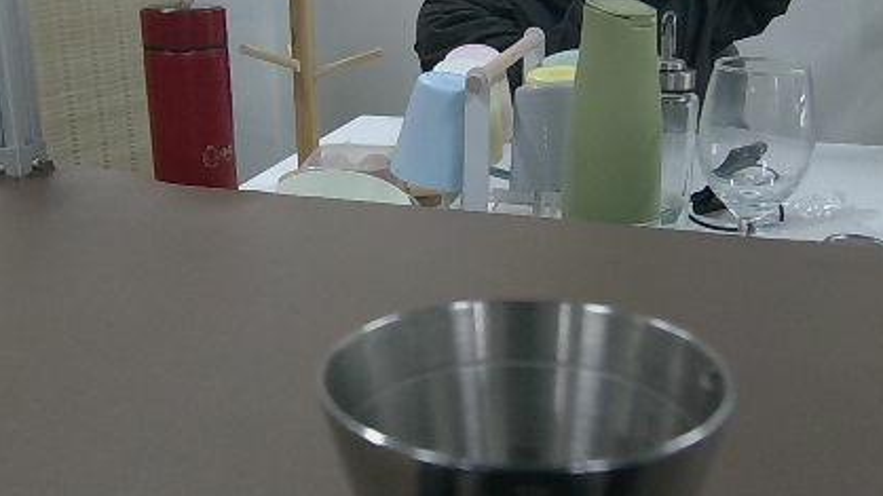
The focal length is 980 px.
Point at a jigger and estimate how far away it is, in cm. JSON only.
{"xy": [527, 442], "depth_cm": 20.7}
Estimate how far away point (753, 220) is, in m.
0.679
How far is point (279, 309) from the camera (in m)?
0.502
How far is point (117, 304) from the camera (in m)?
0.508
